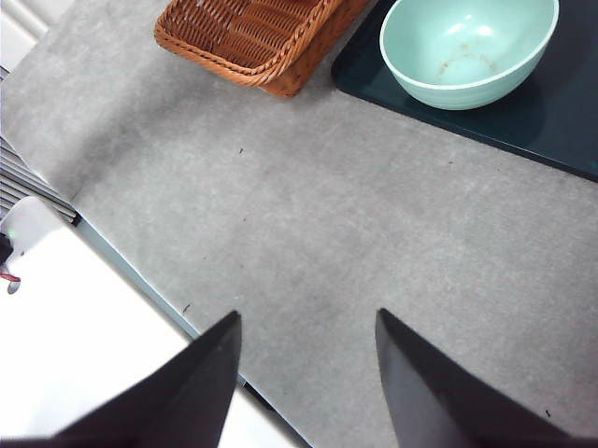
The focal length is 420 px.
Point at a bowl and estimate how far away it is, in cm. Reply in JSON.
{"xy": [458, 53], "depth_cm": 35.6}
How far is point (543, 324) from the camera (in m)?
0.261
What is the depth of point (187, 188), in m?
0.420
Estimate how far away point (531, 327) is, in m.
0.263
